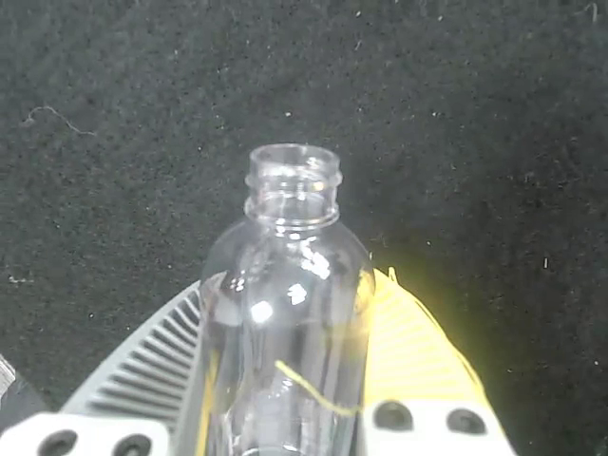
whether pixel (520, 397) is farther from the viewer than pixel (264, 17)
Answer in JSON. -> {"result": true}
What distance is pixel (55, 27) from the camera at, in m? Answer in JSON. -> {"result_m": 0.137}
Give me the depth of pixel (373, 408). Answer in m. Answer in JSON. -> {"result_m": 0.078}
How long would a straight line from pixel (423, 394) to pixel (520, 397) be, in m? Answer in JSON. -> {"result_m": 0.092}
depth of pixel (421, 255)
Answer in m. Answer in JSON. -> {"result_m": 0.144}
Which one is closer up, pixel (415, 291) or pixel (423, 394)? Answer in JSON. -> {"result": "pixel (423, 394)"}
